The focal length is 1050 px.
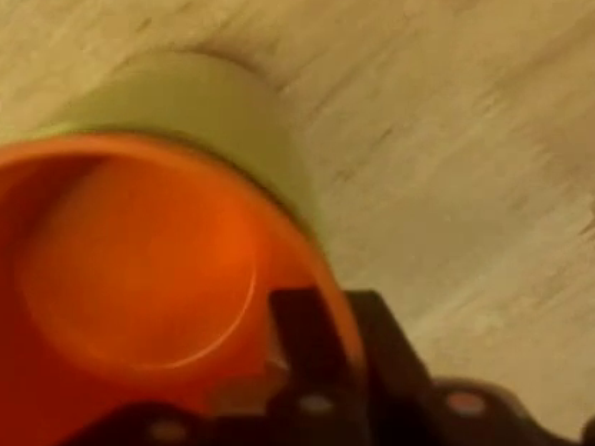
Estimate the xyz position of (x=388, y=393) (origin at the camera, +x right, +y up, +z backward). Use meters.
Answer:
(0.011, -0.022, -0.140)

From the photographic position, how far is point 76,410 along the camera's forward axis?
20.7cm

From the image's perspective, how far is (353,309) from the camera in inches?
6.37

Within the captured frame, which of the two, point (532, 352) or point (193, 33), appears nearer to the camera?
point (193, 33)

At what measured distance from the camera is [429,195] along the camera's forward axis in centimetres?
28.3

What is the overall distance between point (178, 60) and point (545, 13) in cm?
9.1

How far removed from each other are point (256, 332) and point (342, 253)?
0.218ft

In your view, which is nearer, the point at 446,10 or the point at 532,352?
the point at 446,10

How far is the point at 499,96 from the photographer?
27.5cm

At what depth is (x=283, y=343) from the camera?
0.495 feet

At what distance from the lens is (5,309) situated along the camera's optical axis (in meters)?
0.207

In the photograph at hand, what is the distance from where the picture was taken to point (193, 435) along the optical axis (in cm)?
11.9

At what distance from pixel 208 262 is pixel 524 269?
4.27 inches

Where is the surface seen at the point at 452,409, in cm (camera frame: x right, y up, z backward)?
(1.8, -2.3, -13.1)

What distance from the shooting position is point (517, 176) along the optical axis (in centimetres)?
28.4

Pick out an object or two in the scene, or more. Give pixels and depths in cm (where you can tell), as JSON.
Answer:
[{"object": "yellow cup", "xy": [202, 96]}, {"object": "orange cup", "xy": [73, 310], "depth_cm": 21.8}]
